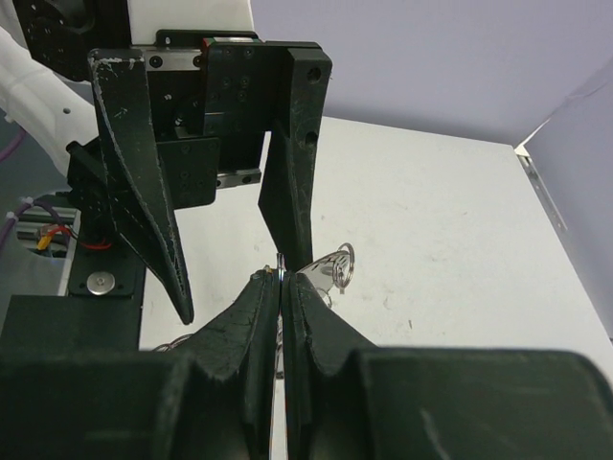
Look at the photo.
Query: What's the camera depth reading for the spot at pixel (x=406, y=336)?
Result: 55.9 cm
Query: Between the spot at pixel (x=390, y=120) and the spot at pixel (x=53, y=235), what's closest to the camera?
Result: the spot at pixel (x=53, y=235)
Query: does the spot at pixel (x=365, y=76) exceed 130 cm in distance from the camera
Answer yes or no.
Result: no
